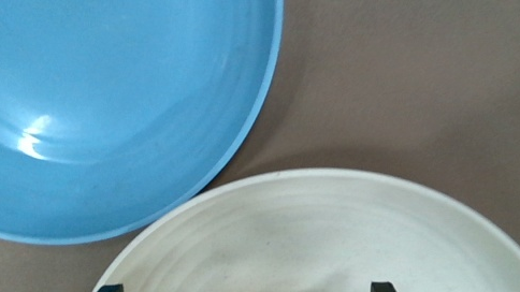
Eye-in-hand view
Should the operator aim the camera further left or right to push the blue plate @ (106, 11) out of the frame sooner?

right

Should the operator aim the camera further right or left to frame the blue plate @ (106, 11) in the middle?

left

